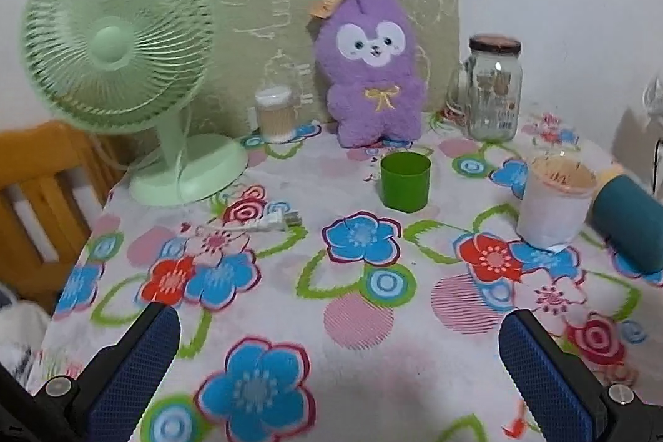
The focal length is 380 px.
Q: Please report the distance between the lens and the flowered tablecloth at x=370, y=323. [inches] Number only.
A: 11.1
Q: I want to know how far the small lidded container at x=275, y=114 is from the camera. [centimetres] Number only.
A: 53.6
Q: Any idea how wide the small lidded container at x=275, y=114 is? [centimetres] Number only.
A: 6.1
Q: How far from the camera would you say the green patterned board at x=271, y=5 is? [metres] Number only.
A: 0.499
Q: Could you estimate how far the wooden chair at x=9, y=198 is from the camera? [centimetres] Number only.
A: 54.7
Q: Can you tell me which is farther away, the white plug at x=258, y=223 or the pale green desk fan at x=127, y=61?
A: white plug
